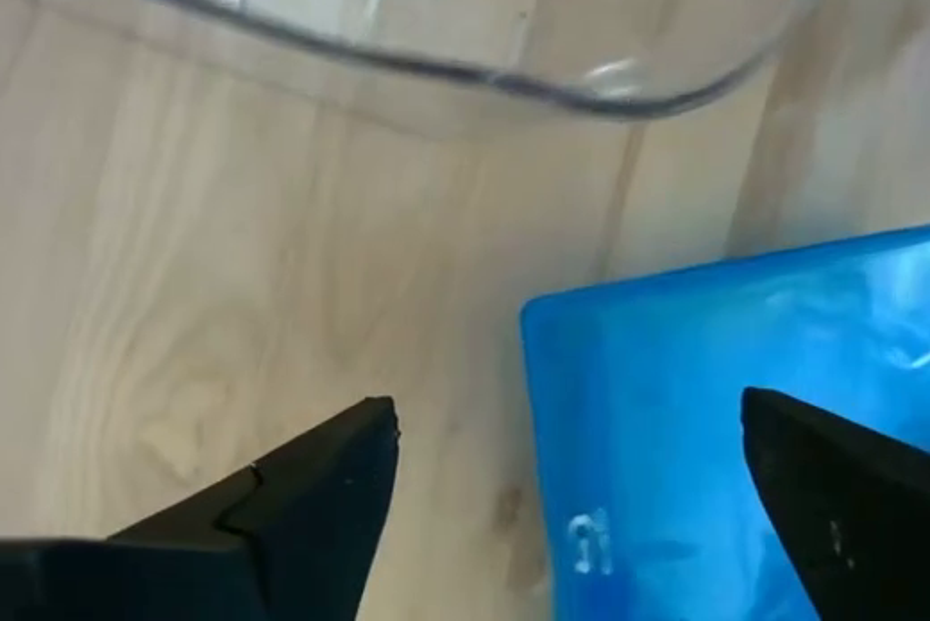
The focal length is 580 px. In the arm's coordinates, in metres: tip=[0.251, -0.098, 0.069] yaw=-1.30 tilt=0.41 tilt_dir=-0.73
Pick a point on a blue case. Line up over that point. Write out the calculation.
Blue case: pixel (859, 324)
Going straight down, the gripper lands at: (460, 335)
Error right in the picture ≈ 0.124 m
Error up in the picture ≈ 0.002 m
Picture right, in the arm's axes = (cos(yaw), sin(yaw)) = (cos(-1.30), sin(-1.30)) = (0.267, -0.964)
Picture up, in the arm's axes = (-sin(yaw), cos(yaw)) = (0.964, 0.267)
Move = error right · picture right + error up · picture up = 0.124 · (0.267, -0.964) + 0.002 · (0.964, 0.267) = (0.035, -0.119) m
Goal = tip + move = (0.251, -0.098) + (0.035, -0.119) = (0.286, -0.217) m
Distance to move = √(0.035² + (-0.119)²) = 0.124 m
Lined up to begin with (within 0.02 m)? 0.124 ≥ 0.02, so no
